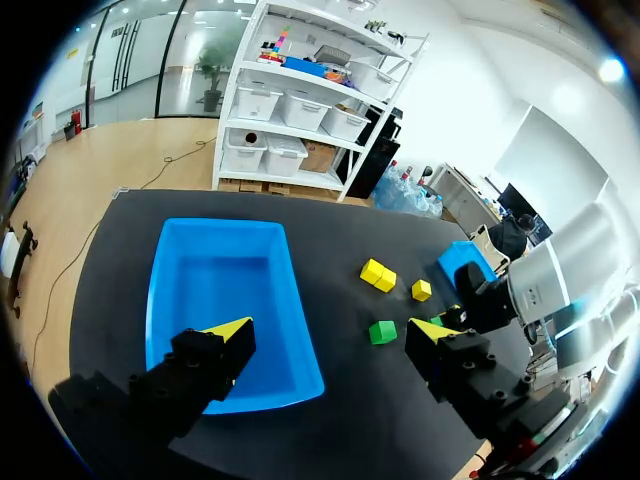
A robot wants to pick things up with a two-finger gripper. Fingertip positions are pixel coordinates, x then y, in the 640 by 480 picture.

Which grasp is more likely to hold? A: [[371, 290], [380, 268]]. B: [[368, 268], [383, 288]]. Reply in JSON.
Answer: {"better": "A", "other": "too_narrow"}

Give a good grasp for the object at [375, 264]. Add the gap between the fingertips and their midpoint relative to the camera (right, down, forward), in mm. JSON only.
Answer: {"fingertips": [[357, 266], [394, 289]], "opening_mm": 88, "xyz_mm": [88, 64, 390]}

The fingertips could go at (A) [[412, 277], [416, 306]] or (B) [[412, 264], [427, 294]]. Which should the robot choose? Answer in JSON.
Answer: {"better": "A", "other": "slips"}

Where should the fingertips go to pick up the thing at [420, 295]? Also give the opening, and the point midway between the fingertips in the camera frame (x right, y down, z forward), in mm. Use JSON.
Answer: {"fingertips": [[411, 276], [427, 309]], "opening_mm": 83, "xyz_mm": [190, 102, 412]}

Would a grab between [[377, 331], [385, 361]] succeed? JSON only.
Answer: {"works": false, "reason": "finger_hits_object"}

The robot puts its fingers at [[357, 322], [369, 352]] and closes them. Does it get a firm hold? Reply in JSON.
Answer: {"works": false, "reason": "misses"}

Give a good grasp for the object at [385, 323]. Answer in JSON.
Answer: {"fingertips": [[375, 320], [384, 349]]}

